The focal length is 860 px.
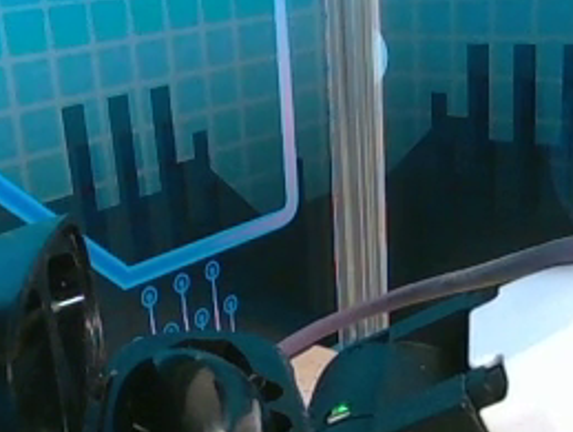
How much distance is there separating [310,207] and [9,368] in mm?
797

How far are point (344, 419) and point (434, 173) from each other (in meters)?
0.639

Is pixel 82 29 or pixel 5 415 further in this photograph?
pixel 82 29

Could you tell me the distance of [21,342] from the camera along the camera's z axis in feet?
0.231

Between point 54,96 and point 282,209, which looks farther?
point 282,209

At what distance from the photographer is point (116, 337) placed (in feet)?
2.283

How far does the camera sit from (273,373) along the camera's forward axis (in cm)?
8.7

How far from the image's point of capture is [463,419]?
0.187 m

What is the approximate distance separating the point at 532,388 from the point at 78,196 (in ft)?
1.674

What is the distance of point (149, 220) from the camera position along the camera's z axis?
70.6 centimetres

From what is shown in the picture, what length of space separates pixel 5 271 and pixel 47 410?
0.53 inches

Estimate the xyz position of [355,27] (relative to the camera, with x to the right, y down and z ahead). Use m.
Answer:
(0.063, -0.177, 0.823)

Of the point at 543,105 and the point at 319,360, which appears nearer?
the point at 543,105

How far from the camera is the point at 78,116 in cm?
63.9

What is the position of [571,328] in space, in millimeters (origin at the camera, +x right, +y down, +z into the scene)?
(61, 24, 193)

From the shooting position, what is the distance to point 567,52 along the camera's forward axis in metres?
0.725

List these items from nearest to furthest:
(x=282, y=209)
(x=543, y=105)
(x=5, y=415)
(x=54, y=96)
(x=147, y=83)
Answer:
(x=5, y=415) → (x=54, y=96) → (x=147, y=83) → (x=543, y=105) → (x=282, y=209)

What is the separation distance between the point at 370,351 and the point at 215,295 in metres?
0.533

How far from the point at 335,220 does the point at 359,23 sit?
0.649 ft

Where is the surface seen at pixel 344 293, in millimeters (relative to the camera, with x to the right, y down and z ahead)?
(58, 81, 913)

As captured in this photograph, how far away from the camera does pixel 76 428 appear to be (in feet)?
0.257

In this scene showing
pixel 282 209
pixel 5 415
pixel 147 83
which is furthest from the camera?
pixel 282 209

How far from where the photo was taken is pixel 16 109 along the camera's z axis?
59.8 centimetres
